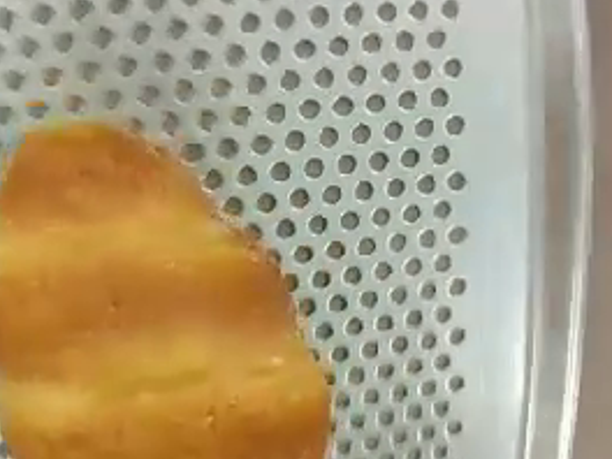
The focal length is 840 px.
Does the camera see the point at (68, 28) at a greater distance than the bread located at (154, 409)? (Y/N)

Y.

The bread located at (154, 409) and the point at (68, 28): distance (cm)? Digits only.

10.4

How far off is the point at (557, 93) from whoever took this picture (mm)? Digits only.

205

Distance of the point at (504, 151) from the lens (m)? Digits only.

0.211

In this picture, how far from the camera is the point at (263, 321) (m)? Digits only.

0.114

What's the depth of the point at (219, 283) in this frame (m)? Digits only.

0.112

